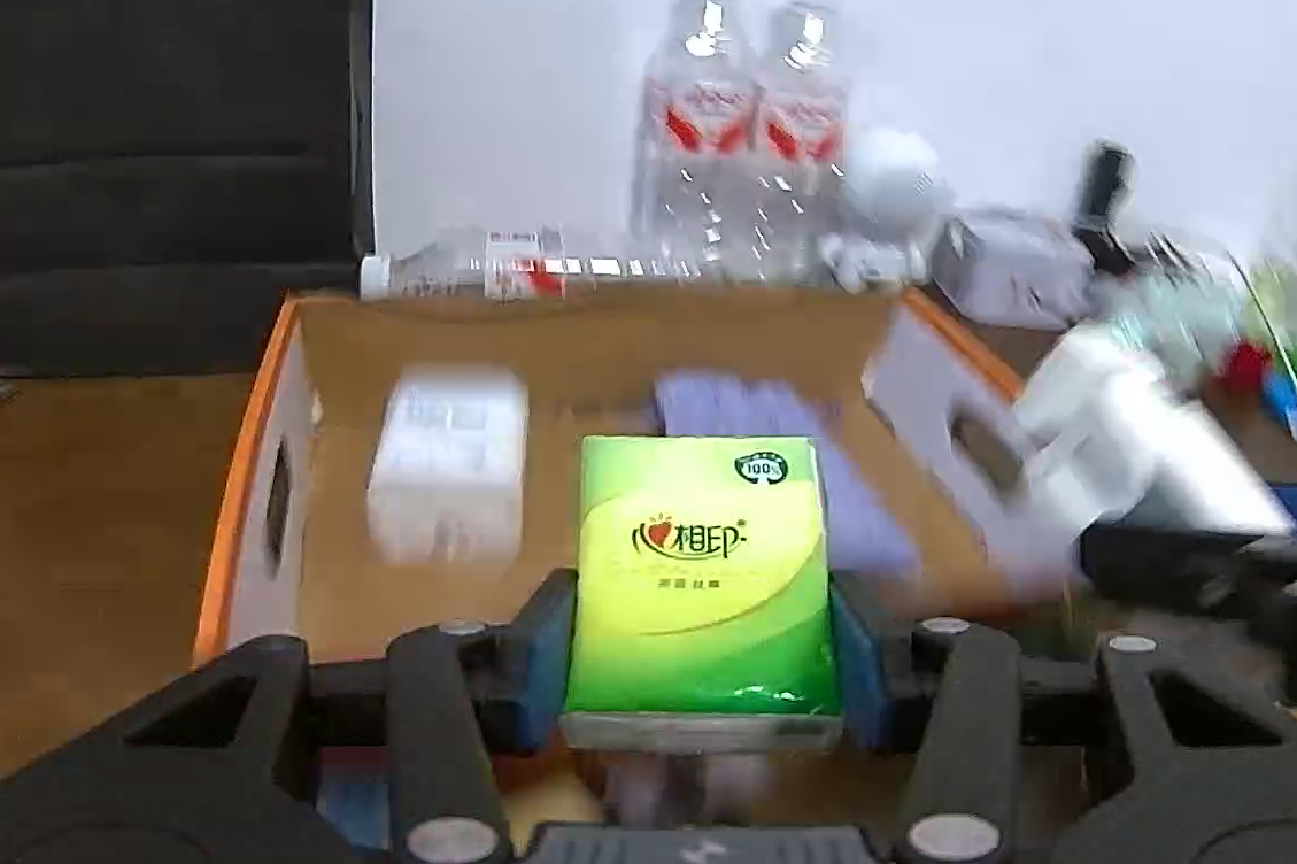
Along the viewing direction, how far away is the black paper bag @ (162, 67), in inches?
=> About 13.8 in.
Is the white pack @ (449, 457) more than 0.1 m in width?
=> No.
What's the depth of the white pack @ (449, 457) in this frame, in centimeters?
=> About 33.7 cm.
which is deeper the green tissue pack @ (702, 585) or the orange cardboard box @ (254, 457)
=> The orange cardboard box.
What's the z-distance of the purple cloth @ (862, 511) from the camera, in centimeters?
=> About 39.6 cm.
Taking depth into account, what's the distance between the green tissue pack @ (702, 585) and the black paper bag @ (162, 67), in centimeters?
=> About 40.0 cm.
